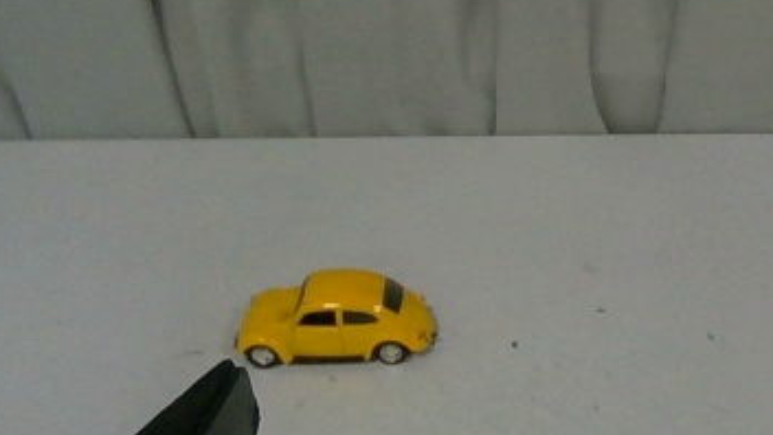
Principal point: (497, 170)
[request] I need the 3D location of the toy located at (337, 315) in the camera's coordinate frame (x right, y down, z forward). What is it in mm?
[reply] (-79, 71, 433)
